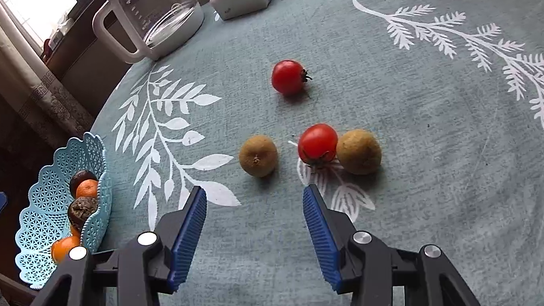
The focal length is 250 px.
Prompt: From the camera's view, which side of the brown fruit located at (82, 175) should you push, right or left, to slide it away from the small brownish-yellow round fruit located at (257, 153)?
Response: right

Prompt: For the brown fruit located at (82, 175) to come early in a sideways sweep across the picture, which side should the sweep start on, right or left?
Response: left

